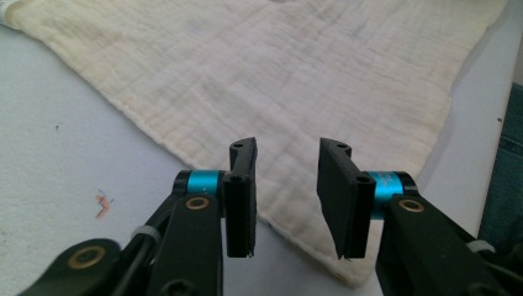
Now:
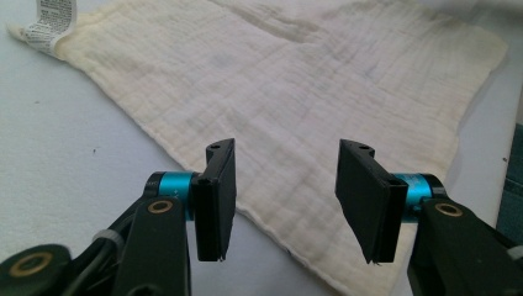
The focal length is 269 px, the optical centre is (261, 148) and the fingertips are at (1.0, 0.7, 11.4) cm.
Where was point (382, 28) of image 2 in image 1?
out of view
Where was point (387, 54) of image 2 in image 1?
[377, 12]
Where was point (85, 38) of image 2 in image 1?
[42, 4]
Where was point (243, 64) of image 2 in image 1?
[220, 28]
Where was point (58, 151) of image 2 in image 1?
[16, 128]
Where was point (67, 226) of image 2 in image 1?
[28, 208]
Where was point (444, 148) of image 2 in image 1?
[436, 109]
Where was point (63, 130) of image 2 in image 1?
[21, 106]
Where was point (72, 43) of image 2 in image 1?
[26, 10]
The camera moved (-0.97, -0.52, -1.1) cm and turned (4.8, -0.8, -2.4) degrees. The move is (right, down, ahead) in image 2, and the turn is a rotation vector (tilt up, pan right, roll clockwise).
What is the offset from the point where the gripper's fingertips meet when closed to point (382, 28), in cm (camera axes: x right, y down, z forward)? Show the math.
Match in image 1: out of view, so can't triangulate
Depth by eye ≈ 25.4 cm
Right of the camera ≈ 11.6 cm
Down from the camera ≈ -11.4 cm
Offset = (right, down, depth) - fingertips = (11.6, -11.4, 25.4) - (1.0, 0.7, 11.4) = (10.6, -12.1, 14.0) cm
If I closed now, would that point be between the fingertips? no
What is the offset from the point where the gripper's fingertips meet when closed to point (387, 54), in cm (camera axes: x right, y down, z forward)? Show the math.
Match in image 1: (377, 12)
Lens distortion: small
Corrected for the turn = (377, 12) rotated by (-4.8, 0.8, 2.4) degrees = (382, 43)
Parallax in y = 43 - 54 = -11 px
Pixels from centre = 43 - 148 = -105 px
Depth = (focal length · move down - pixels from centre · move ahead) / parallax = (269 · (-0.52) - (-105) · (-1.1)) / (-11) = (-139.88 - 115.5) / (-11) = -255.38 / (-11) = 23.2 cm
Right of the camera = (x - centre x) · depth / focal length = (387 - 261) · 23.2 / 269 = 10.9 cm
Down from the camera = (y - centre y) · depth / focal length = (54 - 148) · 23.2 / 269 = -8.1 cm
Offset = (right, down, depth) - fingertips = (10.9, -8.1, 23.2) - (1.0, 0.7, 11.4) = (9.9, -8.8, 11.8) cm
If I closed now, would that point be between the fingertips? no
